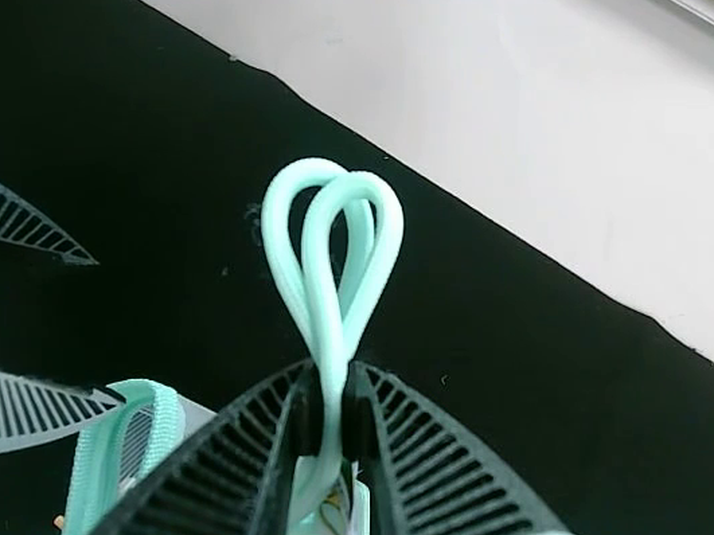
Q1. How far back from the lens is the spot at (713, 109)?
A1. roughly 504 mm

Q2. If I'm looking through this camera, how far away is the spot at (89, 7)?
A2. roughly 599 mm

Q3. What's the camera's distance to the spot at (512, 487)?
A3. roughly 92 mm

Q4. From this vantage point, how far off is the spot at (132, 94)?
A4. roughly 581 mm

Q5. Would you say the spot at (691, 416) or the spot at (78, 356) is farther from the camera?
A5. the spot at (691, 416)

